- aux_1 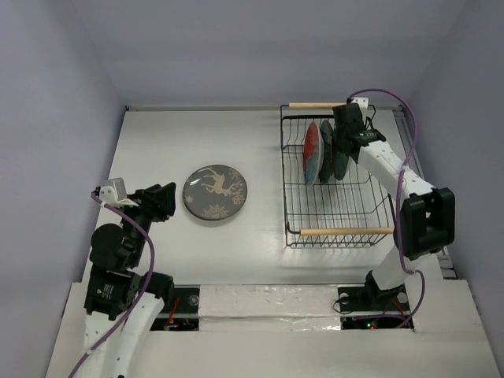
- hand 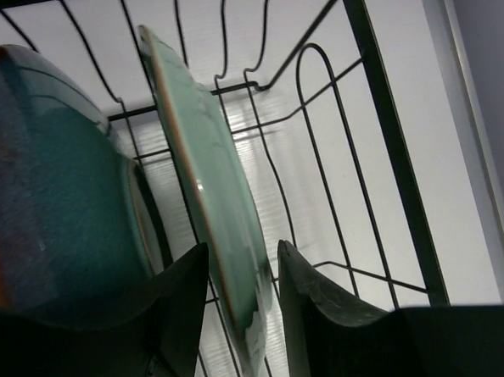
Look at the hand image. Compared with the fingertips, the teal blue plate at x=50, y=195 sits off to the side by 5.8 cm to the left.
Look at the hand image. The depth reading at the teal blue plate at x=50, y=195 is 10.3 cm.
